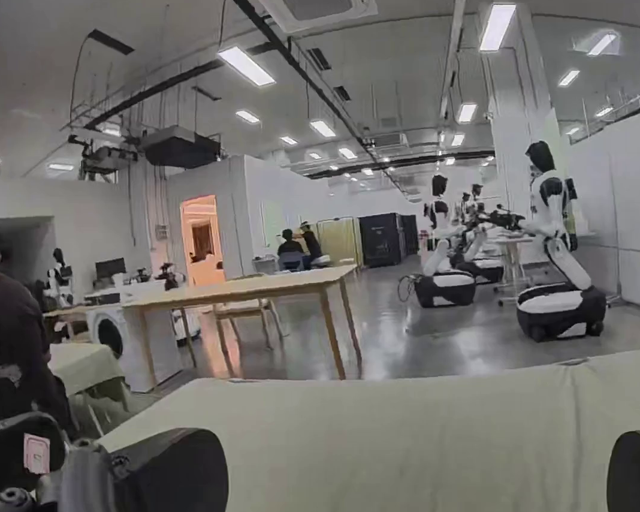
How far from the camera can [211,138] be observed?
290.60 inches

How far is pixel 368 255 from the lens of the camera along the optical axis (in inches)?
330.90

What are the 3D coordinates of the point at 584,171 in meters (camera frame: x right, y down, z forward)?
(2.732, -0.973, 2.765)

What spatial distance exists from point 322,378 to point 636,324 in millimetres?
2540

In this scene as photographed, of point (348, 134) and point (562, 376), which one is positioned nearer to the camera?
point (562, 376)

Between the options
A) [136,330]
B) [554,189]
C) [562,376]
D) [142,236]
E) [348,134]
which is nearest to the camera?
[562,376]

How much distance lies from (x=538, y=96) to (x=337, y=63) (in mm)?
4473

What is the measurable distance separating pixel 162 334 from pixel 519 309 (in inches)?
117.11

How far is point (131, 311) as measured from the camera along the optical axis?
2.501 m

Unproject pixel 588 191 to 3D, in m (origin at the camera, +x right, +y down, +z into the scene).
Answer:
(2.755, -0.741, 2.747)

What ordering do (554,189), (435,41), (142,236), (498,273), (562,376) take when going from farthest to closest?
(142,236), (435,41), (498,273), (554,189), (562,376)

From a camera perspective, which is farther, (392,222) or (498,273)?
(392,222)

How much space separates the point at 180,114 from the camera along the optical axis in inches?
302.27

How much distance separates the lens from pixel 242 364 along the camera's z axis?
300.1 cm

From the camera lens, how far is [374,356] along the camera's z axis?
8.729ft

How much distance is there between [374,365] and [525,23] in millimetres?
6461

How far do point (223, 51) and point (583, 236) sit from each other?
4768 millimetres

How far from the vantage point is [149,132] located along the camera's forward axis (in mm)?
7175

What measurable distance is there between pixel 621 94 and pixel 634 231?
7.154 metres

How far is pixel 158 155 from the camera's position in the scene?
6.561 m

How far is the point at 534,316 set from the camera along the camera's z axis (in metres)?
2.100

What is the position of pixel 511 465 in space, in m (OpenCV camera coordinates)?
(0.367, 0.439, 0.530)

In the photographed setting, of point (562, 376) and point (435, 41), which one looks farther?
point (435, 41)
